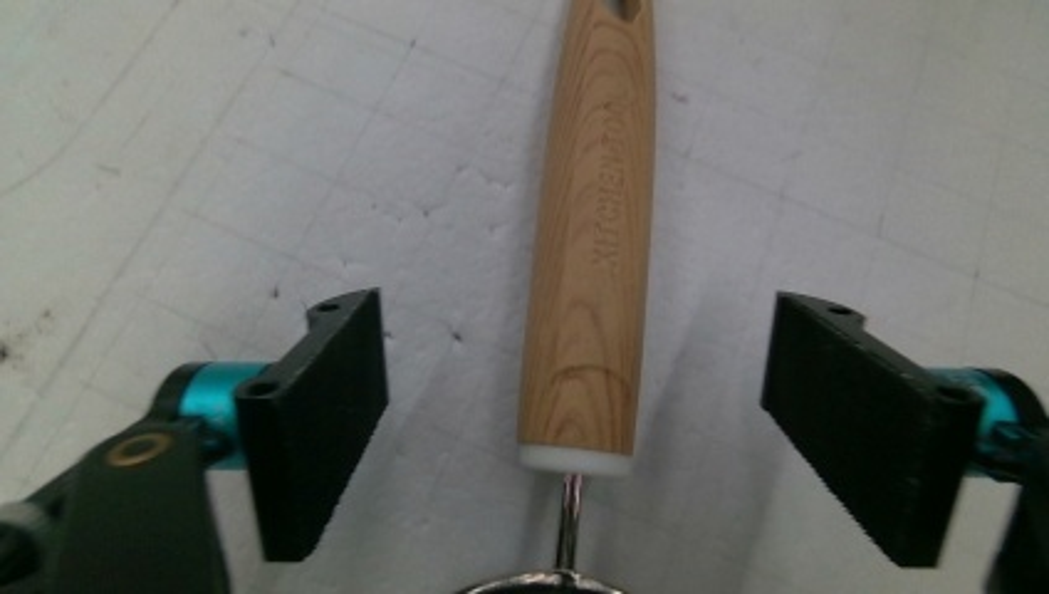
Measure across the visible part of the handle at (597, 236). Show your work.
True span ≈ 2.2 cm
Endpoints: (537, 232), (648, 240)
Span in the image = √((648 - 537)² + (240 - 232)²) = 111 px
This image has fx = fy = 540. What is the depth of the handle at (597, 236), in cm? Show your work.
Distance = focal length × true span / span in the image = 540 × 2.2 / 111 = 10.7 cm
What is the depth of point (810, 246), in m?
0.123
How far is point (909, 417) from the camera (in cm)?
6.4
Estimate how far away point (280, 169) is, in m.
0.119
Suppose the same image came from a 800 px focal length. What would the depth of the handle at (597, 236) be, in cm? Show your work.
Distance = focal length × true span / span in the image = 800 × 2.2 / 111 = 15.9 cm
